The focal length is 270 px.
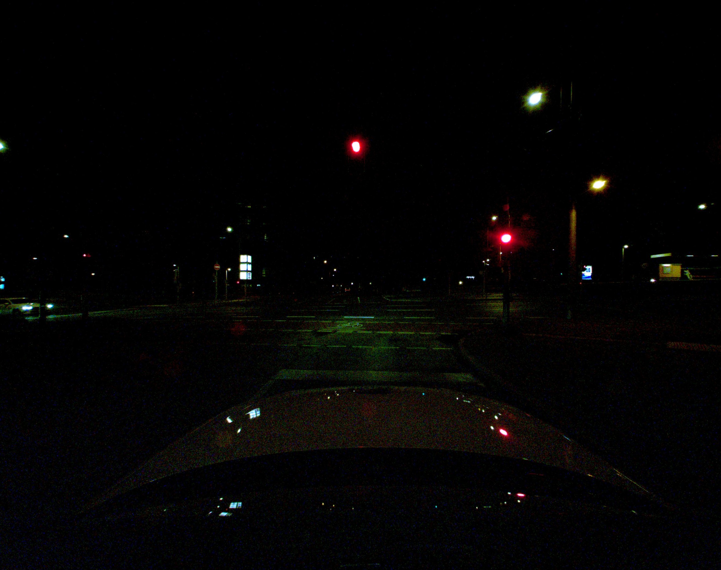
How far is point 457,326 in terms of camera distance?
10.5 metres

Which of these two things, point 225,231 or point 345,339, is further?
point 225,231

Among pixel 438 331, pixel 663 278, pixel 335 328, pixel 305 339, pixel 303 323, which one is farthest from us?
pixel 663 278

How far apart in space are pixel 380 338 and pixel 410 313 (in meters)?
7.10

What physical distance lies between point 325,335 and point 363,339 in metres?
1.38

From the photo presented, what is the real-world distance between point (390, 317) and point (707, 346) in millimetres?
9509

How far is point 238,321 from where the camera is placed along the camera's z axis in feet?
38.8

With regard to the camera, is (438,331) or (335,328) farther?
(335,328)

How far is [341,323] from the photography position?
11.2 metres

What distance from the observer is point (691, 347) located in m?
5.71

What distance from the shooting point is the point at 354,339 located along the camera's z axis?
7909 mm

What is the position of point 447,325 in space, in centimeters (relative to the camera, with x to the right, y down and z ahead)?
(321, 162, 1049)

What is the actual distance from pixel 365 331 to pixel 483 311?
9.41 meters

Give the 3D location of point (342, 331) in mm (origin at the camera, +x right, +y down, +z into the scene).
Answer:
(-775, 1620, 9251)

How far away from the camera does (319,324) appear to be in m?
10.8

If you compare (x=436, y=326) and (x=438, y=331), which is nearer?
(x=438, y=331)

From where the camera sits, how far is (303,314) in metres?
14.6

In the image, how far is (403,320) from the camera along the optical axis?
12226 mm

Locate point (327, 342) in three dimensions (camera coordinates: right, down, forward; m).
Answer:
(-1.05, 1.59, 7.38)

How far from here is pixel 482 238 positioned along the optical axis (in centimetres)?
4850

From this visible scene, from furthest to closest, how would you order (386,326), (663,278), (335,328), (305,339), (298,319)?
(663,278)
(298,319)
(386,326)
(335,328)
(305,339)

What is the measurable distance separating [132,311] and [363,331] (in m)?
22.8

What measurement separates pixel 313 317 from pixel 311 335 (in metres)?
5.15
